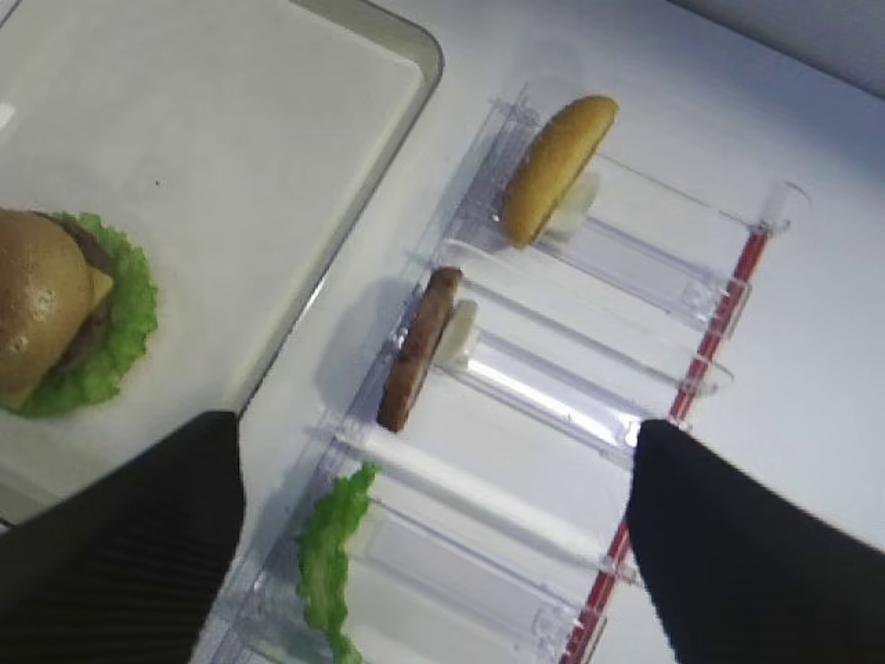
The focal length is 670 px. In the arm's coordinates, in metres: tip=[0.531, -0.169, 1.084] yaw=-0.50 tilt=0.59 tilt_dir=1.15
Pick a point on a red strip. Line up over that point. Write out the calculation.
Red strip: pixel (603, 587)
Spot straight below the gripper: (464, 452)
Error right in the image ≈ 0.078 m
Error up in the image ≈ -0.072 m
Image right, in the arm's axes = (cos(yaw), sin(yaw)) = (cos(-0.50), sin(-0.50)) = (0.878, -0.479)
Image up, in the arm's axes = (-sin(yaw), cos(yaw)) = (0.479, 0.878)
Move = error right · image right + error up · image up = 0.078 · (0.878, -0.479) + (-0.072) · (0.479, 0.878) = (0.034, -0.101) m
New position = tip + move = (0.531, -0.169) + (0.034, -0.101) = (0.565, -0.270) m
Length of the move = √(0.034² + (-0.101)²) = 0.107 m
Lined up to begin with (within 0.02 m)? 0.107 ≥ 0.02, so no
